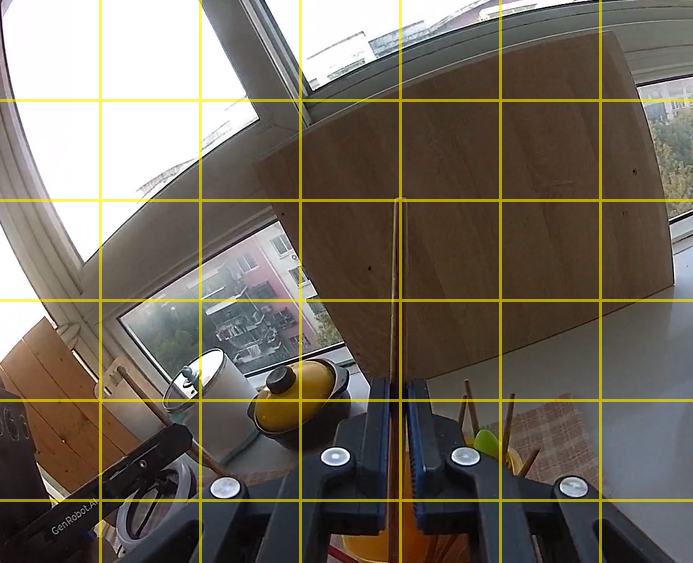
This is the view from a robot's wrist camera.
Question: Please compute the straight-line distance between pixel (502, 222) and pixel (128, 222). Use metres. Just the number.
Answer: 0.652

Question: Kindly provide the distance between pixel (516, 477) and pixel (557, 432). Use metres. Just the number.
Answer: 0.362

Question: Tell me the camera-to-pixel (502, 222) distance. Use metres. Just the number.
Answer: 0.429

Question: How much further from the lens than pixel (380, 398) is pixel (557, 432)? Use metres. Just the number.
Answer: 0.231

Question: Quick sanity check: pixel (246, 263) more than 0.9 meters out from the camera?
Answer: no

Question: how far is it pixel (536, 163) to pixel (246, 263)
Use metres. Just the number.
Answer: 0.529

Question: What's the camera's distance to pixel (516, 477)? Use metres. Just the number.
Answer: 0.069

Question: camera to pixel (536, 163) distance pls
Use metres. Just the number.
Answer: 0.389

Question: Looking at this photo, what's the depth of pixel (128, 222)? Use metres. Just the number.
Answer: 0.586

